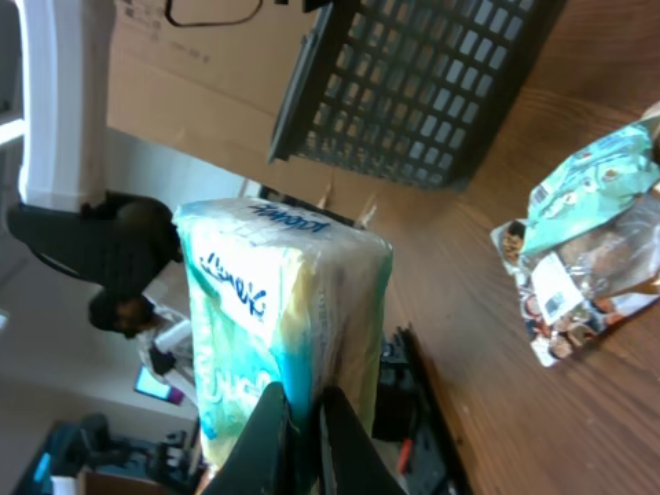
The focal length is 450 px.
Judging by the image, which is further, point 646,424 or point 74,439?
point 74,439

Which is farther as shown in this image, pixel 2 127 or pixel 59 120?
pixel 2 127

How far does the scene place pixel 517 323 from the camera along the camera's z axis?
1.477 ft

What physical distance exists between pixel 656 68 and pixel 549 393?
0.300 meters

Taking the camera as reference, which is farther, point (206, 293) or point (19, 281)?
point (19, 281)

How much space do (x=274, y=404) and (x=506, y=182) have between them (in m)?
0.538

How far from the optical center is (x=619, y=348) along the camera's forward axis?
0.337m

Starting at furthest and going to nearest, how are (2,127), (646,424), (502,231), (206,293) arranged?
(2,127), (502,231), (646,424), (206,293)

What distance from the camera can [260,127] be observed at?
2.922 ft

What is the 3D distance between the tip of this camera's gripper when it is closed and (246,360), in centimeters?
2.1

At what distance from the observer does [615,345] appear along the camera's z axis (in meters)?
0.340

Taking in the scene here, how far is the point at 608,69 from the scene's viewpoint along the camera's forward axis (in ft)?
1.479

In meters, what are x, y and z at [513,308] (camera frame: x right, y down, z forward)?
(0.188, 0.063, 0.462)

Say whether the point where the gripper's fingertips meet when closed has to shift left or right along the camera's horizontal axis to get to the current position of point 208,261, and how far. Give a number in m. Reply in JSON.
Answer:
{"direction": "left", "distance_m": 0.028}

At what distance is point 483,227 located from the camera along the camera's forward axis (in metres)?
0.572

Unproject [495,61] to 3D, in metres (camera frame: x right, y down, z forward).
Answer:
(0.208, -0.234, 0.561)

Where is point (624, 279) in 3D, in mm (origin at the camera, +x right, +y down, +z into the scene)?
(215, 24, 328)

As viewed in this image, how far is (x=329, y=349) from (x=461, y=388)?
449mm

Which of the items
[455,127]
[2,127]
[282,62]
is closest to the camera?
[455,127]

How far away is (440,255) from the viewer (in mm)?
648

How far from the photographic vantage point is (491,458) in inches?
16.44

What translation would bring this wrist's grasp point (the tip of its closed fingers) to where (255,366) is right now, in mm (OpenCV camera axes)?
(-15, -7, 8)

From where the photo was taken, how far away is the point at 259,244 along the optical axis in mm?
98

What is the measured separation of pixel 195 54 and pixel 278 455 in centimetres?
90.3

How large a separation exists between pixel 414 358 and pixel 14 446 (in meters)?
4.635

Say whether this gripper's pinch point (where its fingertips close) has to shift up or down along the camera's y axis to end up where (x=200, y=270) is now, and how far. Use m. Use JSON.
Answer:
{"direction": "up", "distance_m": 0.028}

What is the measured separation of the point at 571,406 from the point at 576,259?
0.117m
